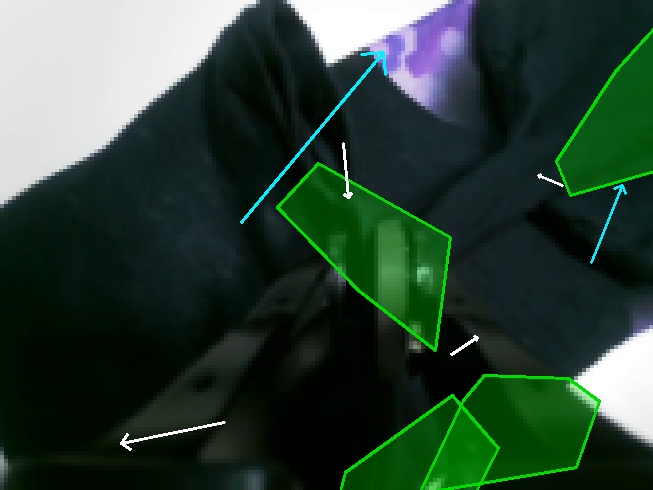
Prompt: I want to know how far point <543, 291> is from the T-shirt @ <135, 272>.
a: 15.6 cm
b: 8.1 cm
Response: a

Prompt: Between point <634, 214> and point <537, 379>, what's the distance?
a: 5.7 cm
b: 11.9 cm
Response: b

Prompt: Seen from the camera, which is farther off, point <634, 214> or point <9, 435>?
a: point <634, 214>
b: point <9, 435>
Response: b

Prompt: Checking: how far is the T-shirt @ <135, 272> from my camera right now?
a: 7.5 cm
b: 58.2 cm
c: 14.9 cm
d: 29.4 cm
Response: c

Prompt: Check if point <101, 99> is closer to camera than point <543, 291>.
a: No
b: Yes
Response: a

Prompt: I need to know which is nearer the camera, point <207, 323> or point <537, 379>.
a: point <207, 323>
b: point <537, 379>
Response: b

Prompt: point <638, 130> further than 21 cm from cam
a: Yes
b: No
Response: b

